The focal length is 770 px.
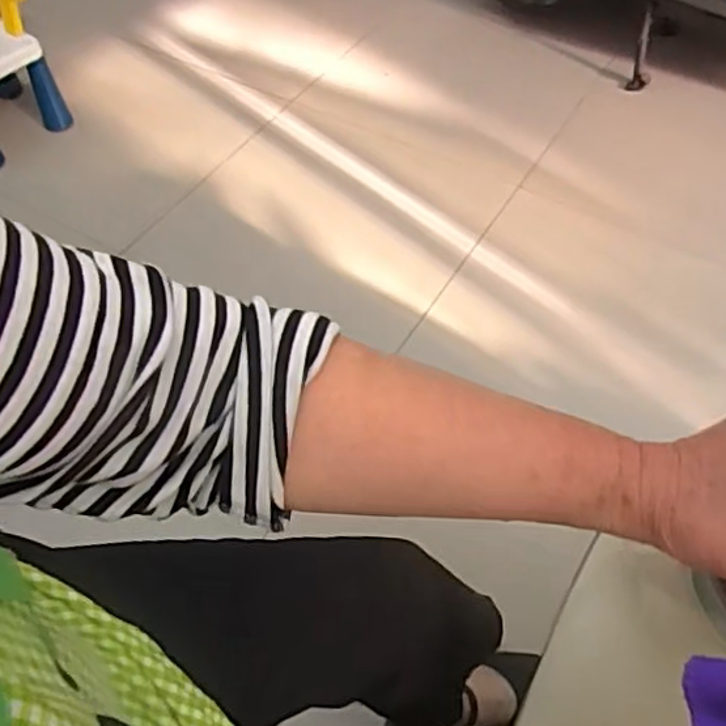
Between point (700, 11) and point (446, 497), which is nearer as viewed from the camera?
point (446, 497)

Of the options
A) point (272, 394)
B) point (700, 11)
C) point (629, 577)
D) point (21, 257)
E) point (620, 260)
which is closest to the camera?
point (21, 257)

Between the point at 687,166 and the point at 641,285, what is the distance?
41.5 centimetres

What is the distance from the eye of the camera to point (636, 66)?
184.6 centimetres

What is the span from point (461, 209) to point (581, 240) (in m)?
0.25

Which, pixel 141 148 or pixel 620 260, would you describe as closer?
pixel 620 260

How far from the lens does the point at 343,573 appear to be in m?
0.67

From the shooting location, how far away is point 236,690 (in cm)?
64.6

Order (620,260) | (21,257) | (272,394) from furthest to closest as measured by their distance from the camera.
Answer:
(620,260)
(272,394)
(21,257)

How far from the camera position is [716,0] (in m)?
1.61

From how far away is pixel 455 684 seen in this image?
2.753 ft

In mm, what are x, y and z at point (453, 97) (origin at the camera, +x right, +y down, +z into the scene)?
(225, -660, 1875)

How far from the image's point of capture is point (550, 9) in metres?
1.96

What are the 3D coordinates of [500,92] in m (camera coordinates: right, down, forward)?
(0.342, -0.673, 1.873)

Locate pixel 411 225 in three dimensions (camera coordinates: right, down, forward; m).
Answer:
(0.102, -0.287, 1.585)

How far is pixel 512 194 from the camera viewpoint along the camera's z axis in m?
1.63

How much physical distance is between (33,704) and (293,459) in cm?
13.1

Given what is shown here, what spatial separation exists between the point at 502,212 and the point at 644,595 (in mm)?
1092

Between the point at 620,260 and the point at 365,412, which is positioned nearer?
the point at 365,412

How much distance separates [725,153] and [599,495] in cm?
161.8

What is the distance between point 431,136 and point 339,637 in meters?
1.35

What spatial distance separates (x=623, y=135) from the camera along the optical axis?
1.76 meters

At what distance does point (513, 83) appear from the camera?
74.11 inches
